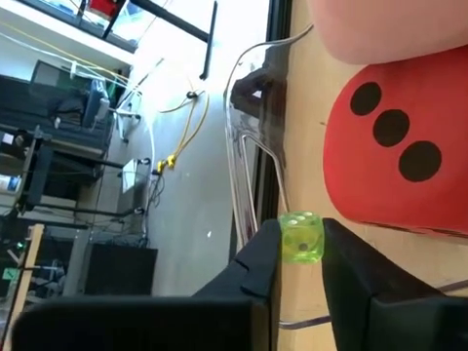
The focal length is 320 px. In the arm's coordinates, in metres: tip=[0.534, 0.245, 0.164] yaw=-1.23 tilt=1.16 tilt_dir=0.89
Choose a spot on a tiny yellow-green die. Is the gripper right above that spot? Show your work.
Tiny yellow-green die: at (301, 237)
Where the gripper would land: (458, 289)
Gap right in the picture ≈ 0.008 m (measured parallel to the ground, though from here the point appears left of the landing spot)
Gap up in the picture ≈ -0.006 m (measured parallel to the ground, though from here the point appears above the landing spot)
Picture right, in the arm's axes = (cos(yaw), sin(yaw)) = (cos(-1.23), sin(-1.23)) = (0.334, -0.942)
Picture up, in the arm's axes = (-sin(yaw), cos(yaw)) = (0.942, 0.334)
Move = gap right × picture right + gap up × picture up = 0.008 × (0.334, -0.942) + (-0.006) × (0.942, 0.334) = (-0.003, -0.010) m
New position = tip + move = (0.534, 0.245) + (-0.003, -0.010) = (0.531, 0.235) m
Distance to move = √((-0.003)² + (-0.010)²) = 0.010 m
Lined up (within 0.02 m)? 0.010 < 0.02, so yes
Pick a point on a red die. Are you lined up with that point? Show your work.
Red die: at (437, 146)
Where the gripper would land: (458, 289)
Gap right in the picture ≈ 0.041 m (measured parallel to the ground, though from here the point appears left of the landing spot)
Gap up in the picture ≈ 0.034 m
Picture right, in the arm's axes = (cos(yaw), sin(yaw)) = (cos(-1.23), sin(-1.23)) = (0.334, -0.942)
Picture up, in the arm's axes = (-sin(yaw), cos(yaw)) = (0.942, 0.334)
Move = gap right × picture right + gap up × picture up = 0.041 × (0.334, -0.942) + 0.034 × (0.942, 0.334) = (0.046, -0.027) m
New position = tip + move = (0.534, 0.245) + (0.046, -0.027) = (0.580, 0.218) m
Distance to move = √(0.046² + (-0.027)²) = 0.053 m
Lined up (within 0.02 m)? 0.053 ≥ 0.02, so no
